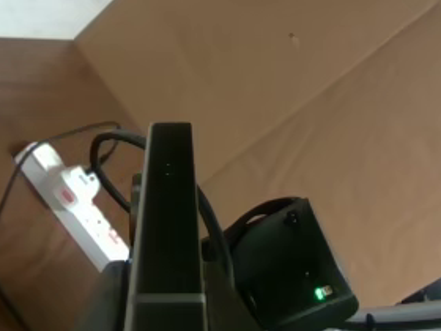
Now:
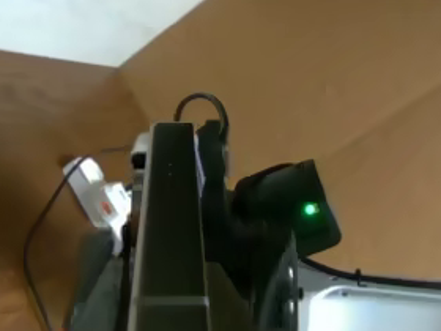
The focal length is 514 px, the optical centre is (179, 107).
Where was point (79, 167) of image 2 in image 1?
[33, 154]
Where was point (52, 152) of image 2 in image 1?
[1, 140]
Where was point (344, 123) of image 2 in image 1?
[315, 75]
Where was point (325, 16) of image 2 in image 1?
out of view
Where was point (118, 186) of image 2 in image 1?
[78, 170]
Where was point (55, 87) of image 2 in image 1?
[1, 69]
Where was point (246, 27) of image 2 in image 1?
out of view
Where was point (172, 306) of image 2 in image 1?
on the gripper
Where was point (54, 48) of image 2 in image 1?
out of view
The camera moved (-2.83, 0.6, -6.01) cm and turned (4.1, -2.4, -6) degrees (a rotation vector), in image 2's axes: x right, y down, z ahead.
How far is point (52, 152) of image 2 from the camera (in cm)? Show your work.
In image 1: (1, 140)
Lens distortion: small
Corrected for the turn = (1, 140) rotated by (-4.1, 2.4, 6) degrees = (19, 159)
Parallax in x = 19 - 52 = -33 px
Pixels from centre = 19 - 179 = -160 px
Depth = (focal length * move right - pixels from centre * move ahead) / parallax = (514 * (-2.83) - (-160) * (-6.01)) / (-33) = (-1454.62 - 961.6) / (-33) = -2416.22 / (-33) = 73.2 cm
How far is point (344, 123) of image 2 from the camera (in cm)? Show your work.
In image 1: (315, 75)
Lens distortion: small
Corrected for the turn = (315, 75) rotated by (-4.1, 2.4, 6) degrees = (339, 127)
Parallax in x = 339 - 344 = -5 px, too small to triangulate
Estimated depth ≈ 100.3 cm
